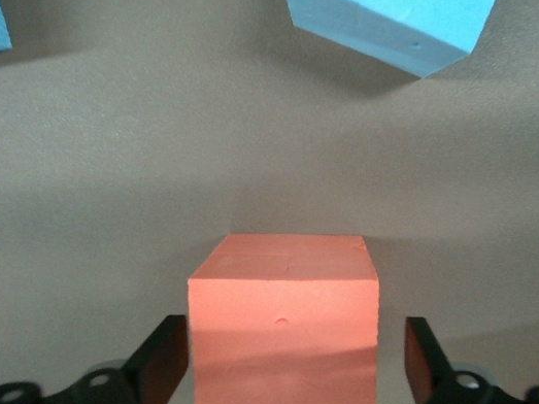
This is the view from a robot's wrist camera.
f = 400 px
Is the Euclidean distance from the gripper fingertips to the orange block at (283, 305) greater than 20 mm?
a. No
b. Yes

b.

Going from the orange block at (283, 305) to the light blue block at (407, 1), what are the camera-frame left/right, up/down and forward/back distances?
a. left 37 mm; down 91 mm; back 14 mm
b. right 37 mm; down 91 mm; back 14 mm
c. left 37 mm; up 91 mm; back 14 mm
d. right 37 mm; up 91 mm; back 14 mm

d.

